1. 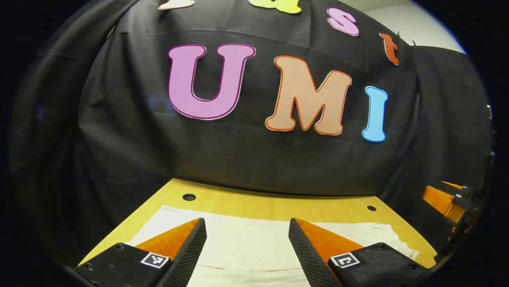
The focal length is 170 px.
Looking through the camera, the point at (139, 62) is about 0.443 m away.
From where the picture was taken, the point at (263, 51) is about 0.463 m away.
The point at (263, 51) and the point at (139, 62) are 0.461 m apart.
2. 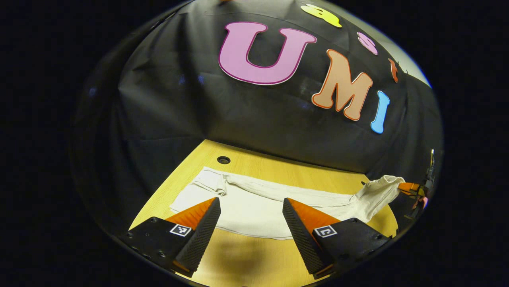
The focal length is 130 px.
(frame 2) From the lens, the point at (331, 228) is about 0.058 m away.
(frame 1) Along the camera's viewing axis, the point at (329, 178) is 0.615 m out.
